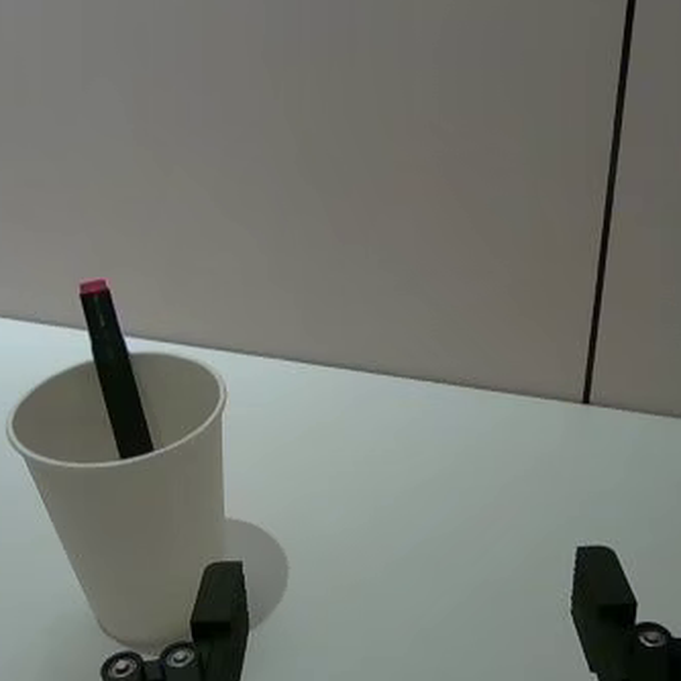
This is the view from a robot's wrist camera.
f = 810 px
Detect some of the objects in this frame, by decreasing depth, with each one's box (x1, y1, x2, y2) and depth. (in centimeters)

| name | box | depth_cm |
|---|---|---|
| black marker | [80, 279, 153, 459] | 35.5 |
| white paper cup | [6, 353, 226, 648] | 32.3 |

